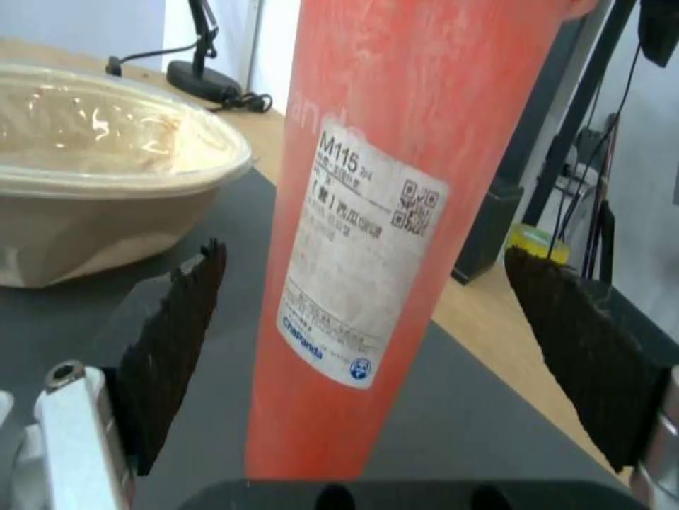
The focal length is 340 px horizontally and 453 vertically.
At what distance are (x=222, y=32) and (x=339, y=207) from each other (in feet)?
3.083

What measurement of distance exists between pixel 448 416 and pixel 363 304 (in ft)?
0.559

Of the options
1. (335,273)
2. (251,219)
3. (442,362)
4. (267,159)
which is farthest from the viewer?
(267,159)

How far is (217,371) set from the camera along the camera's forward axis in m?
0.223

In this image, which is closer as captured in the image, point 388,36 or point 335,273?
point 388,36

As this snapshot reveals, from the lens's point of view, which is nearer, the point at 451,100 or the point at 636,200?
the point at 451,100

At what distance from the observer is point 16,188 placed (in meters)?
0.142

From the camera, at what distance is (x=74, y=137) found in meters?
0.255

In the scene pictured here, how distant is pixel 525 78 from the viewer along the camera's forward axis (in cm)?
9.1

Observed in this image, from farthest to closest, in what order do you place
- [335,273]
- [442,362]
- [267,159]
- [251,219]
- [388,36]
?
[267,159]
[251,219]
[442,362]
[335,273]
[388,36]

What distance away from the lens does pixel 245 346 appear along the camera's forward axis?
0.246 m

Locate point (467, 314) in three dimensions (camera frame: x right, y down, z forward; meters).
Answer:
(0.143, 0.051, 0.384)

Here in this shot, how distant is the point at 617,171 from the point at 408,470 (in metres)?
2.497

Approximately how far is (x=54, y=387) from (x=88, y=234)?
14.2 centimetres

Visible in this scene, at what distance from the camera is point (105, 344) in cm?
7.6

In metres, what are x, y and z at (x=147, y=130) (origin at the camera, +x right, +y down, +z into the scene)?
(-0.164, -0.078, 0.289)

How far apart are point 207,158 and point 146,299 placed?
219 millimetres

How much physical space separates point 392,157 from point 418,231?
19 millimetres

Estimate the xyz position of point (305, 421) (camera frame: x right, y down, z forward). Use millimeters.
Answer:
(-13, 48, 131)

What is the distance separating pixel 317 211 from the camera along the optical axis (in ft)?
0.345

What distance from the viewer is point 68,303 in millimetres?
216

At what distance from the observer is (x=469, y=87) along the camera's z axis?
0.084 metres
